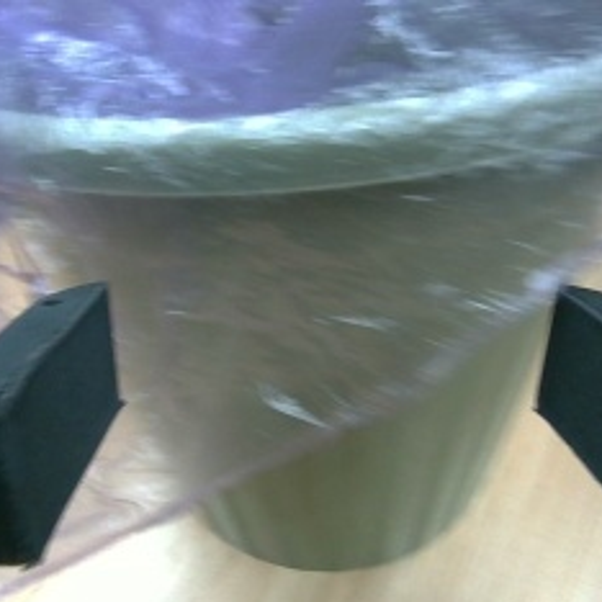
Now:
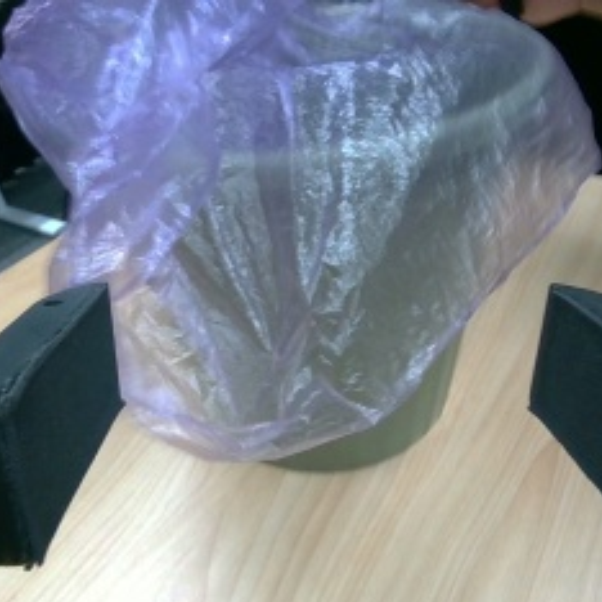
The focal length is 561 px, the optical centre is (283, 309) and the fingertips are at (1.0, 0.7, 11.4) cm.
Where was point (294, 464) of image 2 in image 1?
[292, 553]
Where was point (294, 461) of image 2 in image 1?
[292, 551]
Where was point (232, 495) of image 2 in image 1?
[209, 599]
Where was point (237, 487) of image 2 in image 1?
[215, 587]
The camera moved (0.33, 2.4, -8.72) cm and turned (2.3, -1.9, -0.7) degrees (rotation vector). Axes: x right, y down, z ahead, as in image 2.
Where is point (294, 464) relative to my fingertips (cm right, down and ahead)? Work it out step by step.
Match in image 1: (292, 553)
Lens distortion: small
Corrected for the turn = (292, 553) rotated by (-2.3, 1.9, 0.7) degrees = (308, 581)
Parallax in y = 581 - 464 = 117 px
Pixels from centre = 581 - 309 = 272 px
Depth = (focal length * move down - pixels from centre * move ahead) / parallax = (561 * 2.4 - 272 * (-8.72)) / 117 = (1346.4 - (-2371.84)) / 117 = 3718.24 / 117 = 31.8 cm
Right of the camera = (x - centre x) * depth / focal length = (294 - 283) * 31.8 / 561 = 0.6 cm
Down from the camera = (y - centre y) * depth / focal length = (464 - 309) * 31.8 / 561 = 8.8 cm
Offset = (right, down, depth) - fingertips = (0.6, 8.8, 31.8) - (1.0, 0.7, 11.4) = (-0.4, 8.1, 20.4) cm
Between the fingers? no
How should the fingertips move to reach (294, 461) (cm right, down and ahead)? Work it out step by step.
Match in image 1: (292, 551)
Lens distortion: small
Corrected for the turn = (292, 551) rotated by (-2.3, 1.9, 0.7) degrees = (308, 579)
Parallax in y = 579 - 461 = 118 px
Pixels from centre = 579 - 309 = 270 px
Depth = (focal length * move down - pixels from centre * move ahead) / parallax = (561 * 2.4 - 270 * (-8.72)) / 118 = (1346.4 - (-2354.4)) / 118 = 3700.8 / 118 = 31.4 cm
Right of the camera = (x - centre x) * depth / focal length = (294 - 283) * 31.4 / 561 = 0.6 cm
Down from the camera = (y - centre y) * depth / focal length = (461 - 309) * 31.4 / 561 = 8.5 cm
Offset = (right, down, depth) - fingertips = (0.6, 8.5, 31.4) - (1.0, 0.7, 11.4) = (-0.4, 7.8, 20.0) cm
Between the fingers? no
